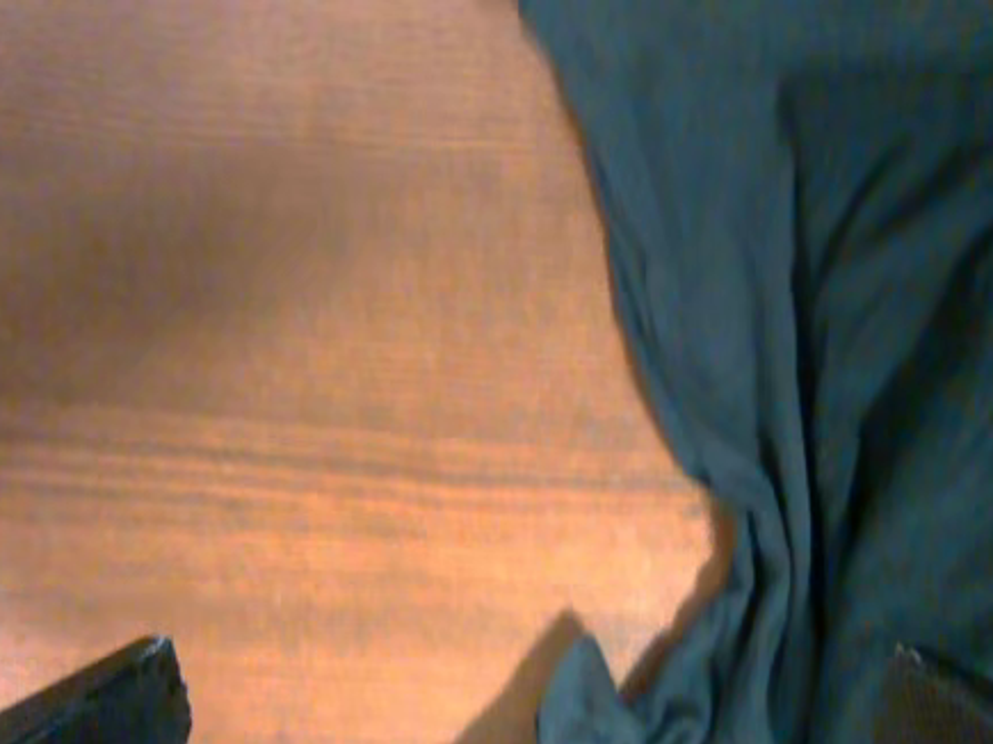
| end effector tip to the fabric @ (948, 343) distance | 31.0cm |
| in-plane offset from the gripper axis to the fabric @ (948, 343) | 18.7cm to the right and 4.0cm down |
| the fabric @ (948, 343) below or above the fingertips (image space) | above |
